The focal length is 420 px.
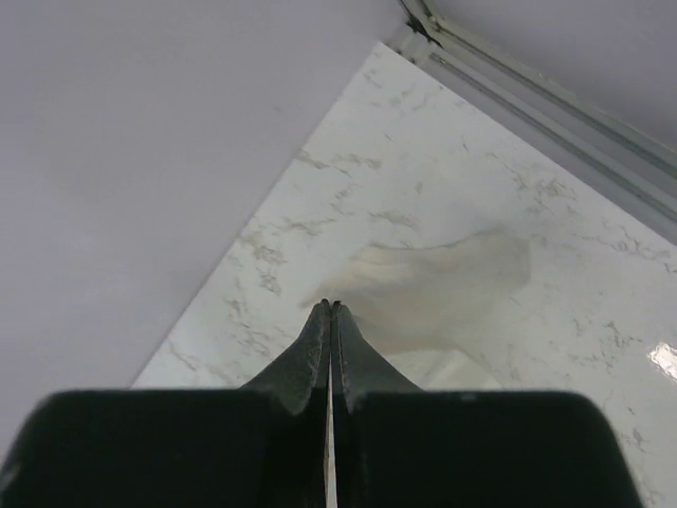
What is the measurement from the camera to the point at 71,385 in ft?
2.333

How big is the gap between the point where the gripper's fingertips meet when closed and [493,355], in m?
0.350

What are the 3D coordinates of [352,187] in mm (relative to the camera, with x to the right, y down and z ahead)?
(22, -93, 571)

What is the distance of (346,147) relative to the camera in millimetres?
586

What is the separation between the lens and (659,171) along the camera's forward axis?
15.29 inches

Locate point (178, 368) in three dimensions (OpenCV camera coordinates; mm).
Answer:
(-284, 204, 739)

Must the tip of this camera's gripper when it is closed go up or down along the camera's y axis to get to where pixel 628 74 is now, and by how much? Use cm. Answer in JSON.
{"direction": "up", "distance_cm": 17.6}

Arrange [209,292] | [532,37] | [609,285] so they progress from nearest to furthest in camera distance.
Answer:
[609,285] → [532,37] → [209,292]

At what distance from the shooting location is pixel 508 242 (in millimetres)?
448

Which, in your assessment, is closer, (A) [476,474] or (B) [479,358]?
(A) [476,474]

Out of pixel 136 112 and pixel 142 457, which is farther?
pixel 136 112

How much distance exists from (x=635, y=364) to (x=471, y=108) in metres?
0.318

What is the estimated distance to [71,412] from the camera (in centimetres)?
3.3

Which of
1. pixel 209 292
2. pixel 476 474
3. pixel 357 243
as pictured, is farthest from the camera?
pixel 209 292

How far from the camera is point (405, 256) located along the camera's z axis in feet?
1.685

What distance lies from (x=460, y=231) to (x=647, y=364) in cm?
21.6

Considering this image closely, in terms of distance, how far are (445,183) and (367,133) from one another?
14.0 centimetres

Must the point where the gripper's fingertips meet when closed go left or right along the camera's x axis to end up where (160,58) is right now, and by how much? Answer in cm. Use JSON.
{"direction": "left", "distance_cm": 18.3}

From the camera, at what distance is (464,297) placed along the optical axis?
467 millimetres

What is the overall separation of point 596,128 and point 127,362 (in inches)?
31.78

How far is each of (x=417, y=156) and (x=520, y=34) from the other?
0.168 m

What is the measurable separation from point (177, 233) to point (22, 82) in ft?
0.894

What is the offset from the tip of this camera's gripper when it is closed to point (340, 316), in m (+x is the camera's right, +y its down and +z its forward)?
(0.003, -0.002, -0.021)

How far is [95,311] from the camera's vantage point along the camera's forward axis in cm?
62.5

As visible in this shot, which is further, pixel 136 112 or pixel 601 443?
pixel 136 112

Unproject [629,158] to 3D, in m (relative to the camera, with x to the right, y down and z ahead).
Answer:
(0.290, -0.096, 0.404)

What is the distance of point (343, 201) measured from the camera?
578mm
